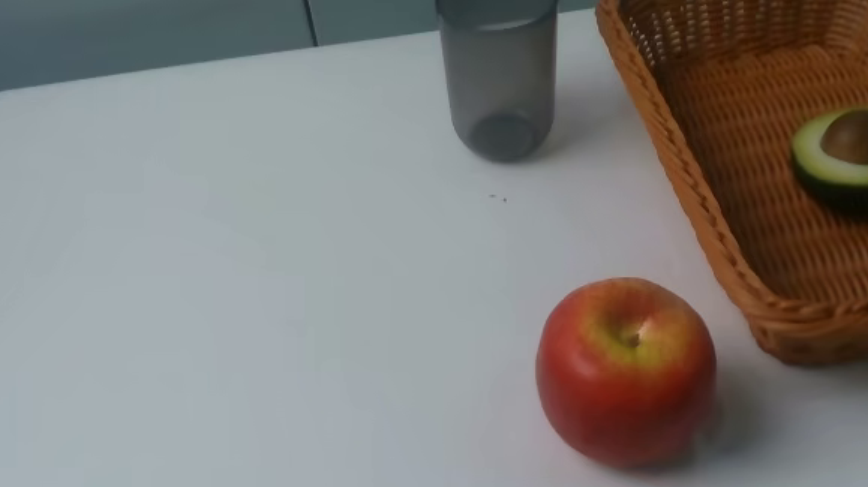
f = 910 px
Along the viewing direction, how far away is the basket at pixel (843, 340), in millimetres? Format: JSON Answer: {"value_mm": 421}
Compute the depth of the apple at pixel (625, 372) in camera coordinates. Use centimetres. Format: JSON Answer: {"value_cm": 39}
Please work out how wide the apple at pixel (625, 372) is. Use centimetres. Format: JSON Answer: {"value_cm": 8}
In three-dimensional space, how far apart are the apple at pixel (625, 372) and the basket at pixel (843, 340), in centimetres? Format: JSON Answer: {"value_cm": 11}
